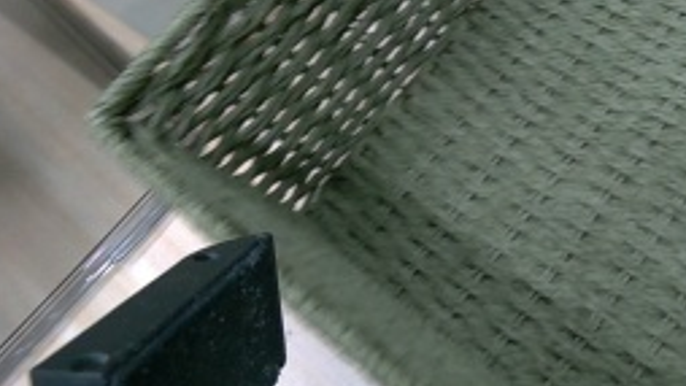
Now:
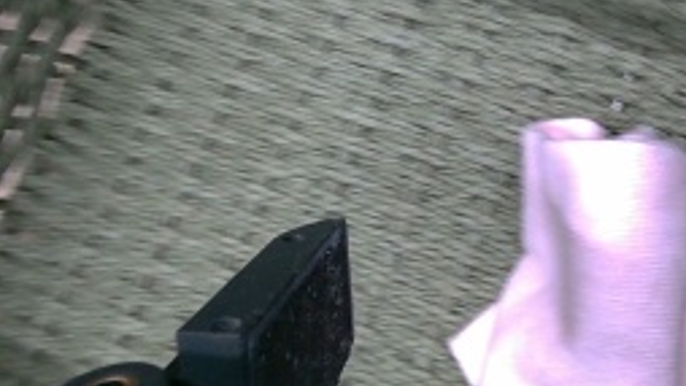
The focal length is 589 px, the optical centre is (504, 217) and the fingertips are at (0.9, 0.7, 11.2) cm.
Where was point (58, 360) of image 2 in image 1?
[419, 202]
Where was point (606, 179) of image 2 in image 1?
out of view
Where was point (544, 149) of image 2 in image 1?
out of view
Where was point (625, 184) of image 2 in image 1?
out of view
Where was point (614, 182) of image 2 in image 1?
out of view
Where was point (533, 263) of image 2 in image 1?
out of view
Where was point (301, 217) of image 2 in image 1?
[630, 139]
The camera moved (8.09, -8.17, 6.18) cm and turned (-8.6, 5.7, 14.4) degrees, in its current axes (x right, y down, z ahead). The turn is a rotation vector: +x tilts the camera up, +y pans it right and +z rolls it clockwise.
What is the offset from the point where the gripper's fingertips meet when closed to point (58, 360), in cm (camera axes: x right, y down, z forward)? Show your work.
In image 1: (419, 202)
Lens distortion: small
Corrected for the turn = (419, 202) rotated by (8.6, -5.7, -14.4) degrees = (345, 142)
Shift in x = 345 - 58 = 287 px
Pixels from centre = 345 - 504 = -159 px
Depth = (focal length * move right - pixels from centre * move ahead) / shift = (589 * 8.09 - (-159) * 6.18) / 287 = (4765.01 - (-982.62)) / 287 = 5747.63 / 287 = 20.0 cm
Right of the camera ~ -15.3 cm
Down from the camera ~ 4.9 cm
Offset = (right, down, depth) - fingertips = (-15.3, 4.9, 20.0) - (0.9, 0.7, 11.2) = (-16.2, 4.2, 8.8) cm
If I closed now, would that point be between the fingertips? no
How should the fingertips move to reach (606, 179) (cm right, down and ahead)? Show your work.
In image 1: out of view, so can't triangulate
Estimated depth ~ 12.0 cm
Right of the camera = (x - centre x) * depth / focal length = (606 - 504) * 12.0 / 589 = 2.1 cm
Down from the camera = (y - centre y) * depth / focal length = (179 - 217) * 12.0 / 589 = -0.8 cm
Offset = (right, down, depth) - fingertips = (2.1, -0.8, 12.0) - (0.9, 0.7, 11.2) = (1.2, -1.5, 0.8) cm
If I closed now, would that point be between the fingertips? maybe
